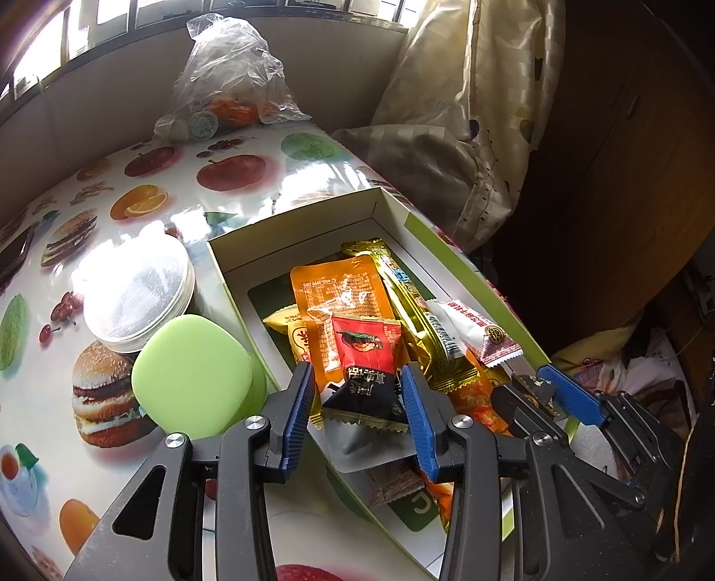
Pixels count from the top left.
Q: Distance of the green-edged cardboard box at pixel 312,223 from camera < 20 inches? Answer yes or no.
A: yes
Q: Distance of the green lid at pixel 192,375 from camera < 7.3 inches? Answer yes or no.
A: yes
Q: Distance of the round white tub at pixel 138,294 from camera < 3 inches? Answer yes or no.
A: no
